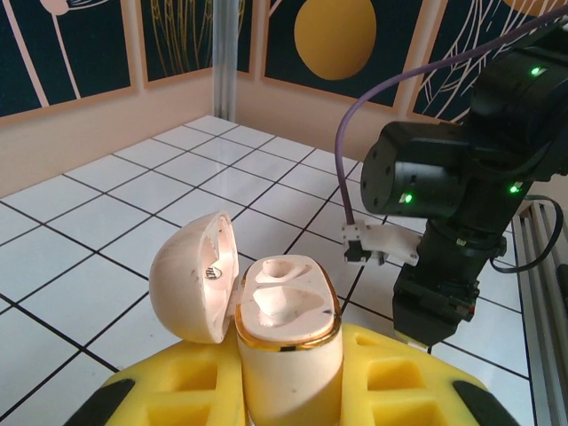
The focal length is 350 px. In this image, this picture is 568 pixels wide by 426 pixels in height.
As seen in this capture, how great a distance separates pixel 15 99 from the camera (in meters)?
0.479

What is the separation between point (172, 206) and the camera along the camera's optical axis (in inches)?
21.20

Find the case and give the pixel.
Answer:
(286, 320)

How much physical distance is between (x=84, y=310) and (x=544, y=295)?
0.572 meters

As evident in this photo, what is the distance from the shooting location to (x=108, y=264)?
0.423 m

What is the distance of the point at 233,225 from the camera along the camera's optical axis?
0.516m

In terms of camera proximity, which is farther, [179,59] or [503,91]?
[179,59]

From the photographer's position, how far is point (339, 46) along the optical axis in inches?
28.61

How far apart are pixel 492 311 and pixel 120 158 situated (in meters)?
0.638

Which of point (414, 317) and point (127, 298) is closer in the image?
point (414, 317)

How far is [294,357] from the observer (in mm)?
62

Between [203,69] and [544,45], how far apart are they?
71.5 centimetres

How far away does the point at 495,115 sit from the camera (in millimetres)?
252

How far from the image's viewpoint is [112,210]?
51.2cm

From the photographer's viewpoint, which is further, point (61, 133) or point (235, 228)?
point (61, 133)

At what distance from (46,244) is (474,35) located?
752 millimetres

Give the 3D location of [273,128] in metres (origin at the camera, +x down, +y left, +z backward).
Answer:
(-0.217, 0.021, -0.881)

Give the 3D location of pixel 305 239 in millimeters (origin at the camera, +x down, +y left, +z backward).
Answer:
(35, -34, -509)
